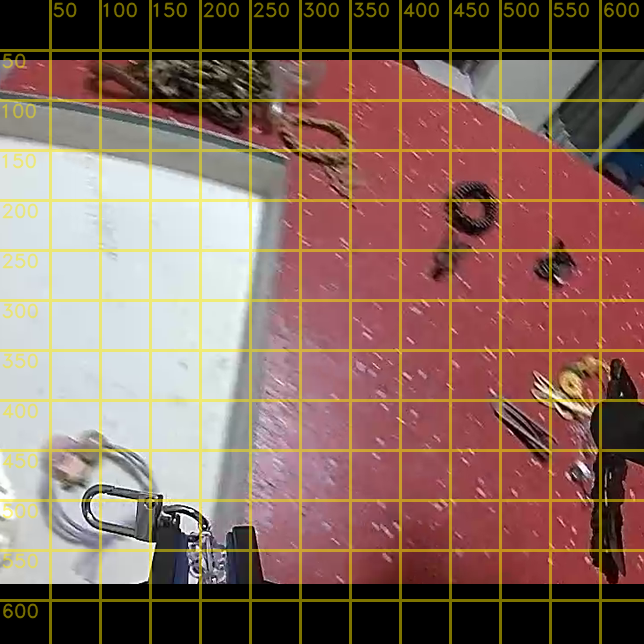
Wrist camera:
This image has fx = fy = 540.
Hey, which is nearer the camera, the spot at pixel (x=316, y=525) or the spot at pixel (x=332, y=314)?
The spot at pixel (x=316, y=525).

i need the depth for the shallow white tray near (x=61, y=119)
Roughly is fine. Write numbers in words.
Two hundred ninety-eight millimetres.

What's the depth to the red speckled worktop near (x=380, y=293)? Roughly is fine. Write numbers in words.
Three hundred fifty-four millimetres.

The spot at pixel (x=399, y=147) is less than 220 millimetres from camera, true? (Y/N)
N.

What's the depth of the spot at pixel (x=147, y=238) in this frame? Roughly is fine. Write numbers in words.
Three hundred two millimetres.

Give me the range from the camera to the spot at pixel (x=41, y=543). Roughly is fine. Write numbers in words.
Two hundred six millimetres.

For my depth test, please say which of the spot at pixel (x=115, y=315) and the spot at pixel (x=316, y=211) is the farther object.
The spot at pixel (x=316, y=211).

